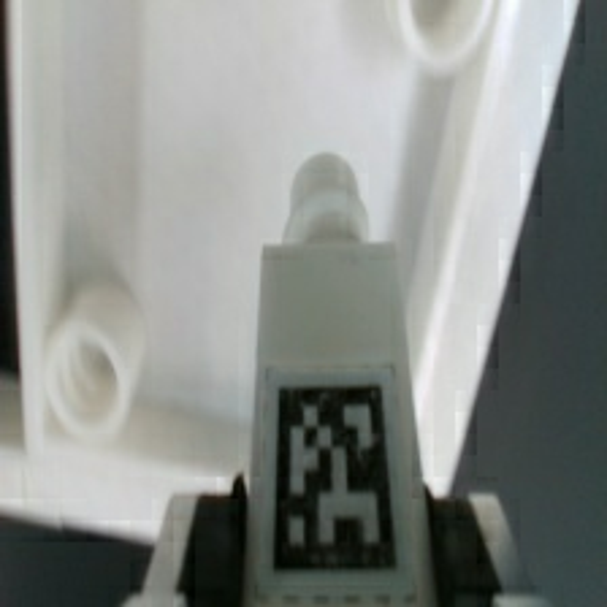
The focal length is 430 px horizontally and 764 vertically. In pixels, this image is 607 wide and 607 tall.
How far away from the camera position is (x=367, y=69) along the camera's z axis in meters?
0.179

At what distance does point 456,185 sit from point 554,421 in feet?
0.311

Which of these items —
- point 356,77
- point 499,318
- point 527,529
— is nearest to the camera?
point 356,77

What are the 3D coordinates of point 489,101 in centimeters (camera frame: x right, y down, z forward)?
(7.6, -4.7, 18.1)

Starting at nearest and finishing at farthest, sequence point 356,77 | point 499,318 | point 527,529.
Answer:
point 356,77 → point 499,318 → point 527,529

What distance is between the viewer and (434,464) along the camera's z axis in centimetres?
21.8

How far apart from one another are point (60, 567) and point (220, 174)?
0.499 ft

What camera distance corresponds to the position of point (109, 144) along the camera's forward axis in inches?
7.25

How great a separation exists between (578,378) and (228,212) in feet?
0.593

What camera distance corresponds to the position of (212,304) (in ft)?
0.659

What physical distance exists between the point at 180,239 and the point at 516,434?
0.582 ft

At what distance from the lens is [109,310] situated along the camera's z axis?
195 millimetres

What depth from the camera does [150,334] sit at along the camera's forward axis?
0.202 meters

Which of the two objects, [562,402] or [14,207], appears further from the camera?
[562,402]

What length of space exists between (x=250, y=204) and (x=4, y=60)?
0.344ft

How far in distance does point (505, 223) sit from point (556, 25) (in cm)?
4.9

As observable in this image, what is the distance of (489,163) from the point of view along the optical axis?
18.7 centimetres

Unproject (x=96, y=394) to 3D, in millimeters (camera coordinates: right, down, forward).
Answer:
(-100, 25, 204)

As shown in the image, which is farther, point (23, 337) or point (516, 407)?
point (516, 407)

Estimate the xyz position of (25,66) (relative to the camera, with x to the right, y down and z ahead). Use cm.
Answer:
(-11.4, -5.3, 17.3)

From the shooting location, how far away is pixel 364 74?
0.180 metres

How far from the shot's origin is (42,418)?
7.93 inches

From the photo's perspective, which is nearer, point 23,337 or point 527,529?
point 23,337
